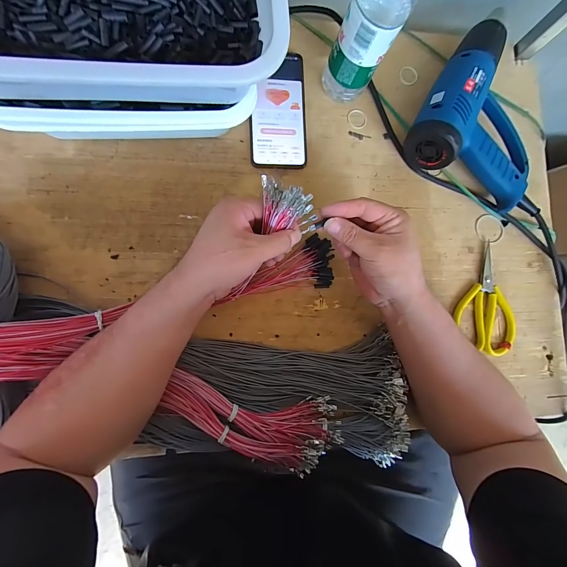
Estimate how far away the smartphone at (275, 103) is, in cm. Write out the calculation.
Opposite edges: (288, 52), (287, 168)
Physical size parallel to the image plane: about 16.1 cm
Size in the image = sqrt((288 - 287)^2 + (168 - 52)^2) = 116 px
Focal length: about 290 px
Depth = focal length * physical size / size in the image = 290 * 16.1 / 116 = 40.2 cm
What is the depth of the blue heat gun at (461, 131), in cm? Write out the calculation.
Opposite edges: (500, 21), (500, 211)
Physical size parallel to the image plane: about 27.3 cm
Size in the image = 211 - 21 = 190 px
Depth = focal length * physical size / size in the image = 290 * 27.3 / 190 = 41.7 cm
